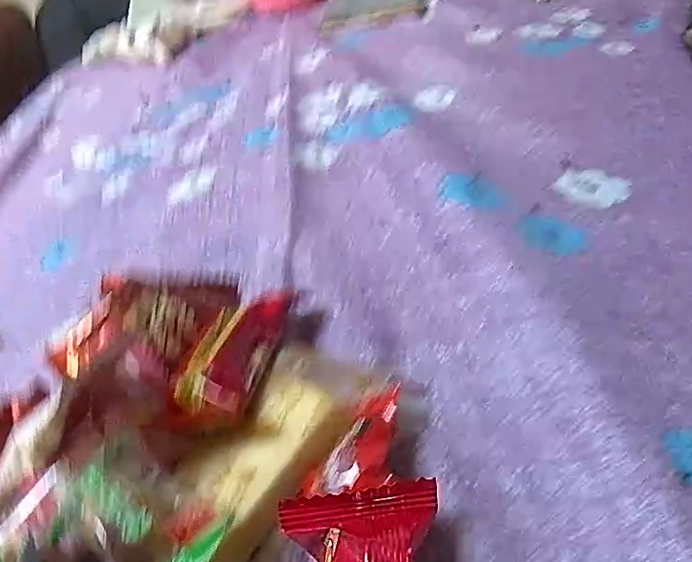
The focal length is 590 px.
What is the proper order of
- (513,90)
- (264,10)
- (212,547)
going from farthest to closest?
(264,10)
(513,90)
(212,547)

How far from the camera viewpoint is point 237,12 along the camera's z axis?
1.714 ft

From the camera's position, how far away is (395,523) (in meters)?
0.116

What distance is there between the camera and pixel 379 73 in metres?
0.323

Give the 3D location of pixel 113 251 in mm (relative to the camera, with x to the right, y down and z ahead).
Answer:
(-113, -19, 274)

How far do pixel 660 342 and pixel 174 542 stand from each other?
0.466 ft

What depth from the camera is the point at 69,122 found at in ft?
1.606

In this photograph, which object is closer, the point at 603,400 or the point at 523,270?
the point at 603,400

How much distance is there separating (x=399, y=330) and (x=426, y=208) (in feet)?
0.185

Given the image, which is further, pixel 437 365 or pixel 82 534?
pixel 437 365

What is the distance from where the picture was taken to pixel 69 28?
142.7 centimetres

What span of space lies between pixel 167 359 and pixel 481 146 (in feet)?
0.502

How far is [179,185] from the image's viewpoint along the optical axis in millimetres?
298

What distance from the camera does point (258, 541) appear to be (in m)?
0.135

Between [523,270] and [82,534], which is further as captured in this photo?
[523,270]

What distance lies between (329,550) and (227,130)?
0.879ft

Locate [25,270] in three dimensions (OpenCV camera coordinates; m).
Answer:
(-0.182, -0.016, 0.302)

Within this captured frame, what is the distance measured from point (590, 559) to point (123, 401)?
0.133 meters

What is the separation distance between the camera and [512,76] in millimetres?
287

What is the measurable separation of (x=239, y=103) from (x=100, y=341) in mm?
227

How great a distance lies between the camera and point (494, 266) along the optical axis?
0.184m

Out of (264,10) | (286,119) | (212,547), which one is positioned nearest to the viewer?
(212,547)

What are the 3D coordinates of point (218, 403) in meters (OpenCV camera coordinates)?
(-0.034, 0.032, 0.151)
